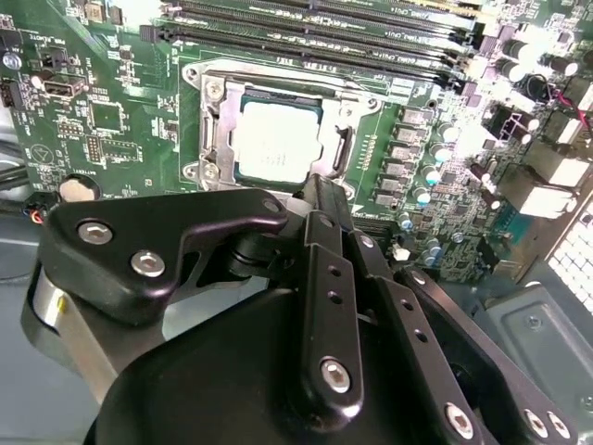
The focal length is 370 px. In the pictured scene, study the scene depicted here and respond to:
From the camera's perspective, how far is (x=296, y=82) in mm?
187

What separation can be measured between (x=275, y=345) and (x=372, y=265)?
0.048 metres

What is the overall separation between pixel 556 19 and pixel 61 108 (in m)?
0.254

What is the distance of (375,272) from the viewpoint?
11.0cm

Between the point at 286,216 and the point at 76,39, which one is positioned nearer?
the point at 286,216

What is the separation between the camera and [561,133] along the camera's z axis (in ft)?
0.627

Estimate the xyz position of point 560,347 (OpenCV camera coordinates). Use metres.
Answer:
(0.131, 0.063, 0.180)

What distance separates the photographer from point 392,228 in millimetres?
235

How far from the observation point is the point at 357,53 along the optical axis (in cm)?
17.9

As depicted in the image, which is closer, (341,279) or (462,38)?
(341,279)

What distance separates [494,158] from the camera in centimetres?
21.4

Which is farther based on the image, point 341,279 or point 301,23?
point 301,23

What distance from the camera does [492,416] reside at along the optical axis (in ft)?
0.279

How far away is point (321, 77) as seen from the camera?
18.6 centimetres

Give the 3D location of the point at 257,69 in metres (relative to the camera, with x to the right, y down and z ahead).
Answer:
(-0.019, -0.075, 0.183)

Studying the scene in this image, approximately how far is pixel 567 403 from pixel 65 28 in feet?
0.950

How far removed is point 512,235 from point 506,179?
0.042 metres
